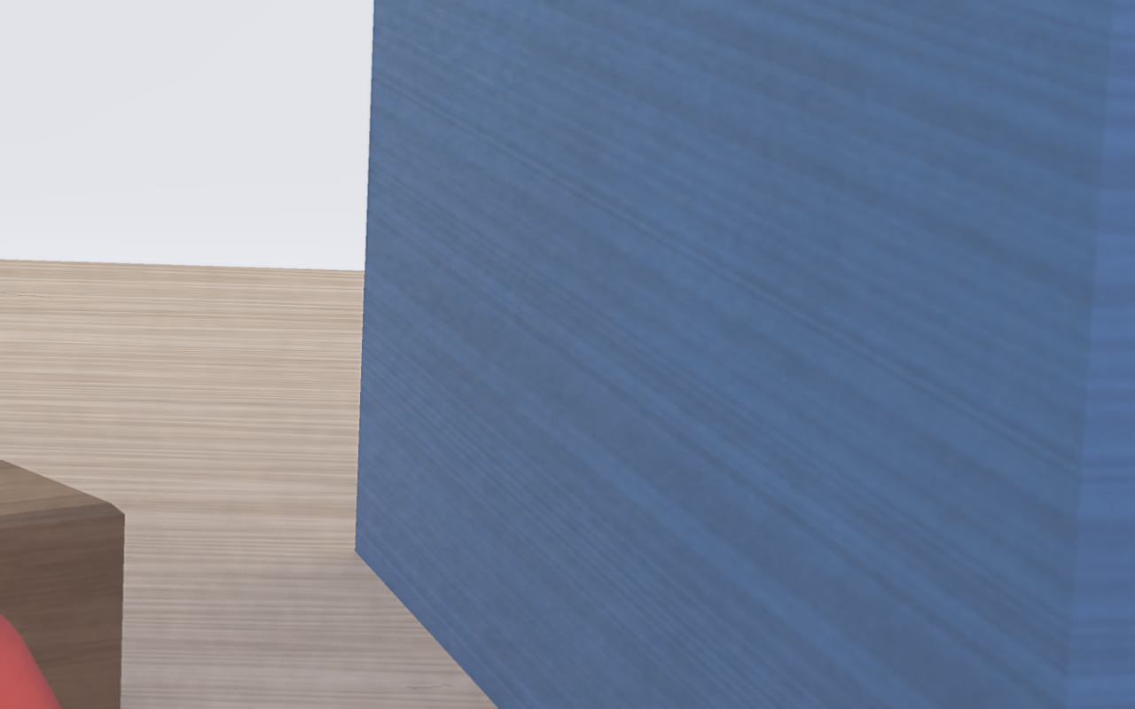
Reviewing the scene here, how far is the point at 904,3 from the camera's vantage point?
41.5 cm

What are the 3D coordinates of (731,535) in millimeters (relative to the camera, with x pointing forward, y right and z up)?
(472, 19, -21)

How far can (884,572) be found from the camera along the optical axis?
0.42 m

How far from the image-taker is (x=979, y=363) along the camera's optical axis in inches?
15.57

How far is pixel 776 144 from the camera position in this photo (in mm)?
455

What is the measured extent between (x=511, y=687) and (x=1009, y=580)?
19.1cm

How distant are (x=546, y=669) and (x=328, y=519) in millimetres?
144

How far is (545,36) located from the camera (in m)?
0.55

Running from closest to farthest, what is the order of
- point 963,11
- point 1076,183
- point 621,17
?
point 1076,183 → point 963,11 → point 621,17

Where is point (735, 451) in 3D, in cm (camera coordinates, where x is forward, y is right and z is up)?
(47.1, 1.9, -1.1)

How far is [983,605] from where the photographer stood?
15.54 inches

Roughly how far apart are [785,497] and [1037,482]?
75 millimetres

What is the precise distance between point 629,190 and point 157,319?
37.2 centimetres

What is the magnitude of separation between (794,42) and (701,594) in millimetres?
72

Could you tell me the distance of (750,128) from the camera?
1.524 feet

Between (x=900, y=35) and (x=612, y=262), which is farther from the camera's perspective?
(x=612, y=262)

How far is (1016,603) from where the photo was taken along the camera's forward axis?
1.268ft

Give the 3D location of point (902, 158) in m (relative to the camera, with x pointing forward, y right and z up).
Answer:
(0.416, 0.034, 0.020)

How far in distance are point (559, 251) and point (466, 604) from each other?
0.07 meters

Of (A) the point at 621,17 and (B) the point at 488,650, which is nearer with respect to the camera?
(A) the point at 621,17

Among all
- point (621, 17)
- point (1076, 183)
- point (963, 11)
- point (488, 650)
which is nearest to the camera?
point (1076, 183)

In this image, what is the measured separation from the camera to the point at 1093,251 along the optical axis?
1.207 feet
